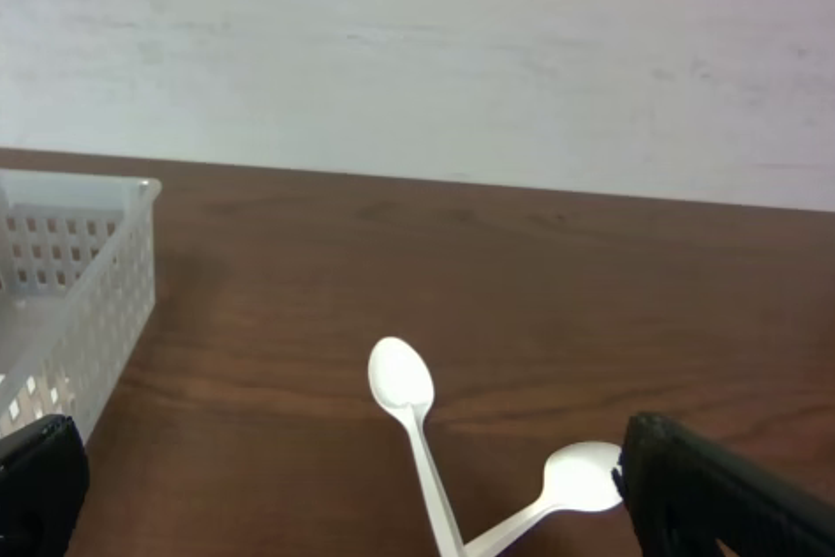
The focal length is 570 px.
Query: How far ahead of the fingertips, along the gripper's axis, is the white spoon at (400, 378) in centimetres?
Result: 21.7 centimetres
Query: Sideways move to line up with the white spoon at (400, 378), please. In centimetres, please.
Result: 3.5 centimetres right
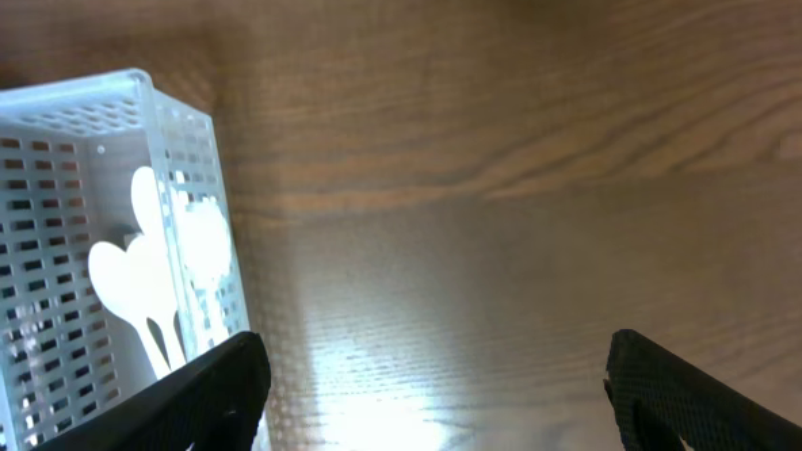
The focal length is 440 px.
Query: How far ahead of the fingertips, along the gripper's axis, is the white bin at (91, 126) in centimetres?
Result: 23.2 centimetres
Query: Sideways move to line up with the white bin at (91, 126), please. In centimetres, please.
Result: 24.2 centimetres left
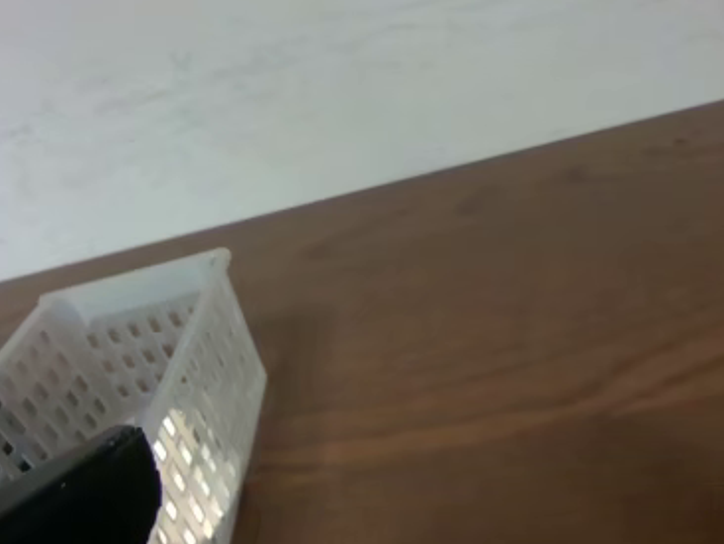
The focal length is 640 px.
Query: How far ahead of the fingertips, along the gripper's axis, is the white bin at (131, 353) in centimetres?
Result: 25.7 centimetres
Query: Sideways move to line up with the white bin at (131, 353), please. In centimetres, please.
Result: 19.5 centimetres left
